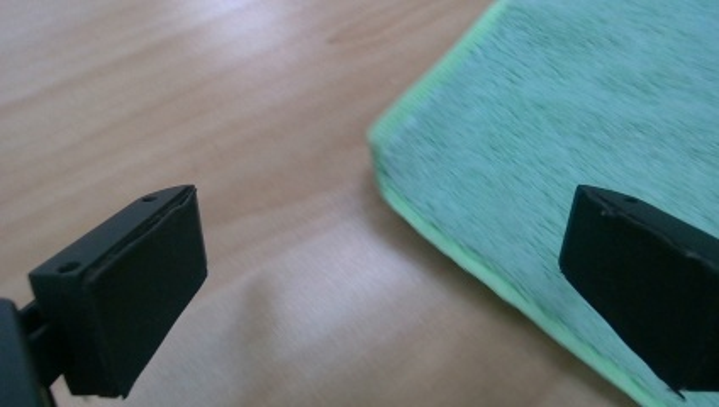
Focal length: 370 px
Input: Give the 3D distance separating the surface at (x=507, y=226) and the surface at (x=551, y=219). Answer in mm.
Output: 17
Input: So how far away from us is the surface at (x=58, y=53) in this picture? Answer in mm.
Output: 170
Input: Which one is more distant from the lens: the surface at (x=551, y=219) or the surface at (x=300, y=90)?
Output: surface at (x=300, y=90)
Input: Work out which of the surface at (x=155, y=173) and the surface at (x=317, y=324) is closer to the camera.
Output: surface at (x=317, y=324)
